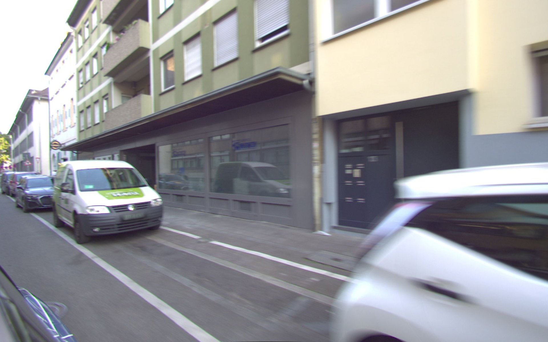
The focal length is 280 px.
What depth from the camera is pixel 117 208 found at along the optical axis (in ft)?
19.3

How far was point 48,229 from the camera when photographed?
777 centimetres

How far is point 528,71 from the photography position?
3.65 metres

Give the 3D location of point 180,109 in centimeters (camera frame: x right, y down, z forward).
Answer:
(-251, -166, 797)

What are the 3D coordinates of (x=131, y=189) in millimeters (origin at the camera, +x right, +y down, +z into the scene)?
(-3244, 451, 6690)

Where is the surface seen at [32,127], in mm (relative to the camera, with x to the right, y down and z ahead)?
(-34091, -5932, 40872)

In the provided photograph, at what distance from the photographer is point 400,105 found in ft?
15.6

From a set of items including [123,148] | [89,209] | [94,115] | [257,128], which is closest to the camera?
[89,209]

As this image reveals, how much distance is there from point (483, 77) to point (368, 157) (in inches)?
82.5

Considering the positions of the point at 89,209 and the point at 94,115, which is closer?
the point at 89,209

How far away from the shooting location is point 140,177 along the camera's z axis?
746 centimetres

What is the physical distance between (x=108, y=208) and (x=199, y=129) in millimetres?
4162

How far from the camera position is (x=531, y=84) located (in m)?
3.63

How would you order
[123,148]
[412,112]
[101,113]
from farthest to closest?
1. [101,113]
2. [123,148]
3. [412,112]

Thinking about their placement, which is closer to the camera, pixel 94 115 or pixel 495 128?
pixel 495 128

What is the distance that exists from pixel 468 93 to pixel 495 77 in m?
0.34

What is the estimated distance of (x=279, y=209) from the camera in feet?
22.3

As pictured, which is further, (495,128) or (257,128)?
(257,128)

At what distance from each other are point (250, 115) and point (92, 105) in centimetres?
1578

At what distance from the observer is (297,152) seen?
6437 millimetres

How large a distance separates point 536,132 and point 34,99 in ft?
164

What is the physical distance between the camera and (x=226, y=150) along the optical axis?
8.45 m

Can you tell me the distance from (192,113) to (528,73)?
7.40 m
